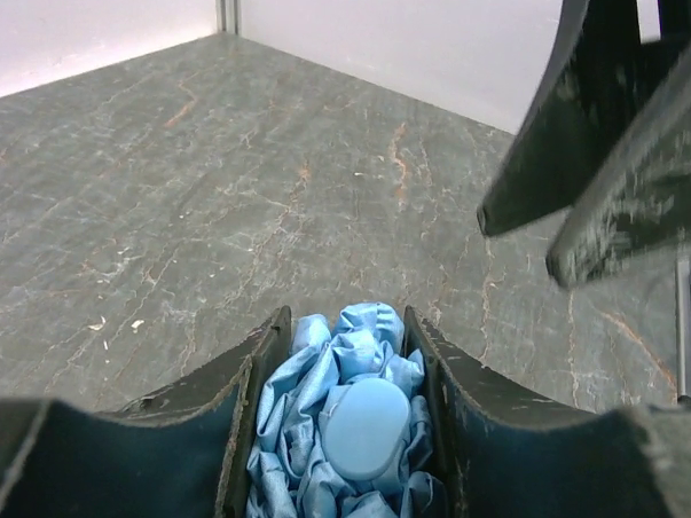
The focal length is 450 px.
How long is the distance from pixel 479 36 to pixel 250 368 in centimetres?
62.2

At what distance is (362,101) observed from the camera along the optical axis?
2.007 feet

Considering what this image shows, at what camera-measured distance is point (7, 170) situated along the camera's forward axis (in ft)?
1.335

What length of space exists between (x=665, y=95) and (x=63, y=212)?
1.352 feet

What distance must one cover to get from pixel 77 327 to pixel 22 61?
0.417m

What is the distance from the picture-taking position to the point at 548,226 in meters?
0.454

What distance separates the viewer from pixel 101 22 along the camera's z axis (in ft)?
1.956

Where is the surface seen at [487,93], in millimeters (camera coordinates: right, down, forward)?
(198, -230, 620)

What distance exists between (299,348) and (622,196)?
90 mm

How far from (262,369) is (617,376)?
32.0 cm

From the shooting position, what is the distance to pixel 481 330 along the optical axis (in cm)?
34.1

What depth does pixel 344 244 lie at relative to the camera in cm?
39.3

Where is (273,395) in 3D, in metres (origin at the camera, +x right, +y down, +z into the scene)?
(-0.013, 0.025, 0.081)

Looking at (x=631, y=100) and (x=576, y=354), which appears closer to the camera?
(x=631, y=100)

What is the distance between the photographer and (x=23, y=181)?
0.398m

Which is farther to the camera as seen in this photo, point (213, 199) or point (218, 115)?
point (218, 115)

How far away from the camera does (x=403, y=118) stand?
590 mm

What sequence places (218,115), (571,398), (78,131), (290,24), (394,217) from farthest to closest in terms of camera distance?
(290,24) → (218,115) → (78,131) → (394,217) → (571,398)

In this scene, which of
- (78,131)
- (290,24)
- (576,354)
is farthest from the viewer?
(290,24)

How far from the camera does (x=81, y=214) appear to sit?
37.7 cm

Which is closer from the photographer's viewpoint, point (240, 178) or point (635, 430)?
point (635, 430)

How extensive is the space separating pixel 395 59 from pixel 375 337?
2.066ft

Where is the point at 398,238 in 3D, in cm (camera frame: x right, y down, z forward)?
(4.8, -1.8, 40.8)
